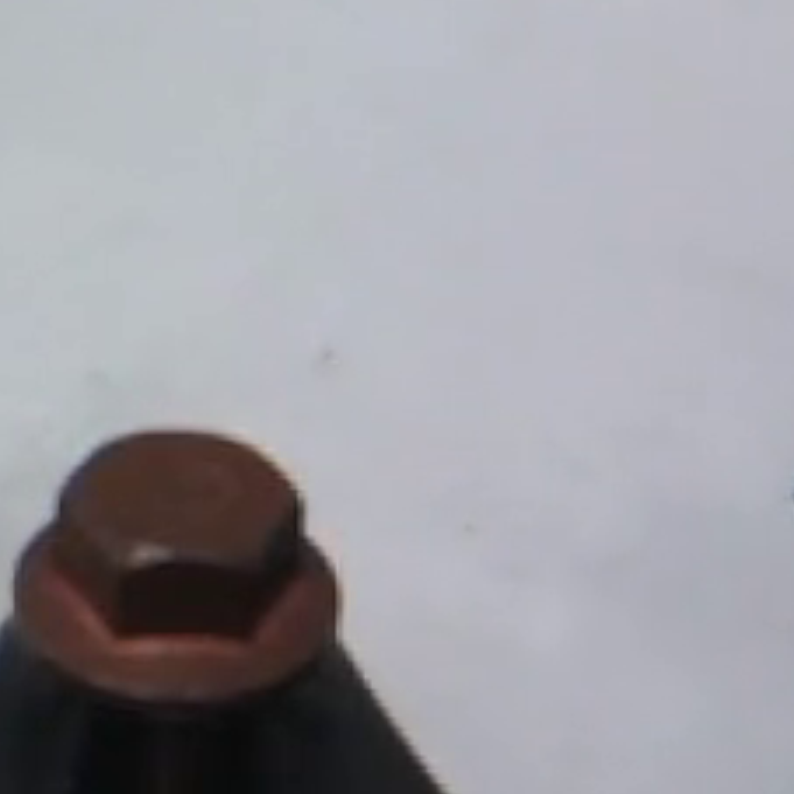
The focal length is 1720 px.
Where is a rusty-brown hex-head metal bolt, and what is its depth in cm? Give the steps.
Location: (173, 582)
Opposite edges: (19, 568), (327, 568)
Apparent span = 327 - 19 = 308 px
Real span ≈ 1.9 cm
Distance from the camera = focal length × real span / apparent span = 1720 × 1.9 / 308 = 10.6 cm
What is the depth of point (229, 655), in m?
0.10
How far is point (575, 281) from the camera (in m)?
0.54
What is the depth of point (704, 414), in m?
0.48
